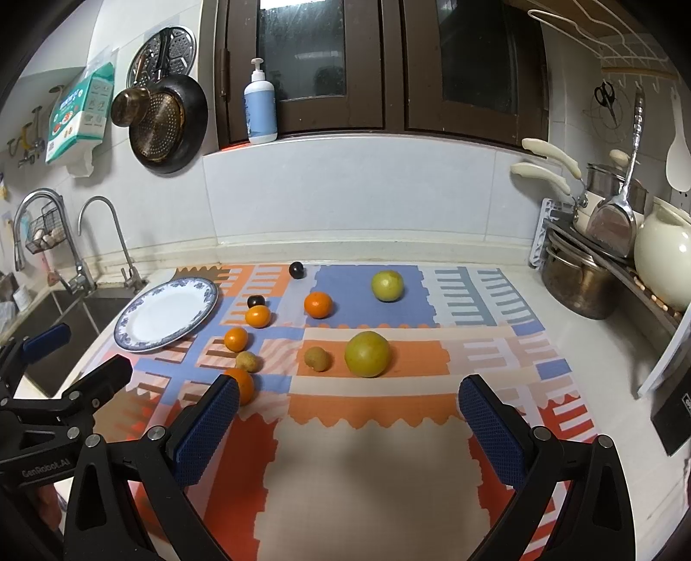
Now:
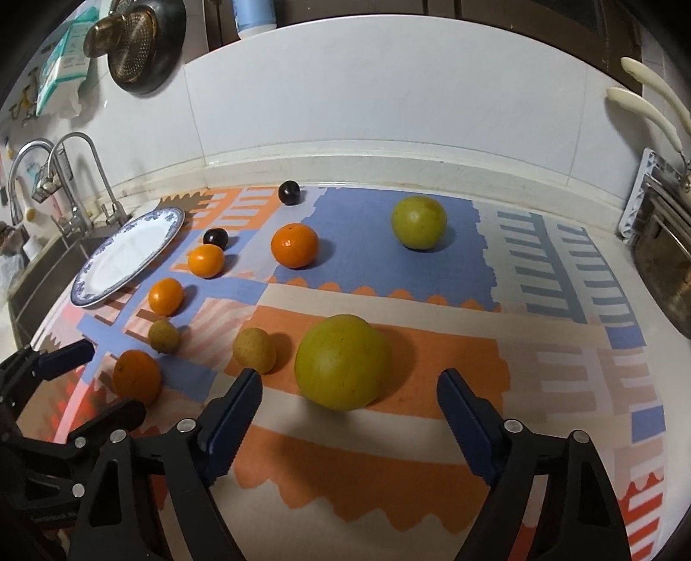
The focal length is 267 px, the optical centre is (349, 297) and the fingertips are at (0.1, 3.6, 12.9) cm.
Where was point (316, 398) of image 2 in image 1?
[360, 370]
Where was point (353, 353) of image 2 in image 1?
[376, 345]
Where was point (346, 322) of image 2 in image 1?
[368, 334]
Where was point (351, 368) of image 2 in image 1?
[377, 352]
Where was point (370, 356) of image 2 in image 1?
[383, 348]
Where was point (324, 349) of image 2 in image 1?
[362, 346]
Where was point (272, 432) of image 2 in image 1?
[337, 396]
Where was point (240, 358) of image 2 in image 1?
[311, 362]
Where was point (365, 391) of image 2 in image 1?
[383, 362]
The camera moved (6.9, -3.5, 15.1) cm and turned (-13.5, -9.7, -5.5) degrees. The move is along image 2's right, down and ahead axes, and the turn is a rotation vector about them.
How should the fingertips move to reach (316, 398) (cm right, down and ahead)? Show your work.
In image 1: (360, 370)
Lens distortion: small
Corrected for the turn = (360, 370) rotated by (13.5, 9.7, 5.5) degrees = (401, 309)
Disparity in y = 309 − 398 = -89 px
Pixels from centre = 309 − 297 = 12 px
Depth = (focal length × move down − pixels from centre × move ahead) ÷ disparity = (267 × (-3.5) − 12 × 15.1) ÷ (-89) = (-934.5 − 181.2) ÷ (-89) = -1115.7 ÷ (-89) = 12.5 cm
Right of the camera ≈ -1.7 cm
Down from the camera ≈ 5.1 cm
Offset = (right, down, depth) − fingertips = (-1.7, 5.1, 12.5) − (0.1, 3.6, 12.9) = (-1.8, 1.5, -0.4) cm
Is that point where the fingertips would close? maybe
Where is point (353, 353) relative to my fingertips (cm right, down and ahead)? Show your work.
In image 1: (376, 345)
Lens distortion: small
Corrected for the turn = (376, 345) rotated by (13.5, 9.7, 5.5) degrees = (420, 287)
Disparity in x = 420 − 353 = 67 px
Pixels from centre = 420 − 349 = 71 px
Depth = (focal length × move right − pixels from centre × move ahead) ÷ disparity = (267 × 6.9 − 71 × 15.1) ÷ 67 = (1842.3 − 1072.1) ÷ 67 = 770.2 ÷ 67 = 11.5 cm
Right of the camera = (x − centre x) × depth ÷ focal length = (353 − 349) × 11.5 ÷ 267 = 0.2 cm
Down from the camera = (y − centre y) × depth ÷ focal length = (353 − 297) × 11.5 ÷ 267 = 2.4 cm
Offset = (right, down, depth) − fingertips = (0.2, 2.4, 11.5) − (0.1, 3.6, 12.9) = (0.1, -1.2, -1.4) cm
Is that point where the fingertips would close? maybe
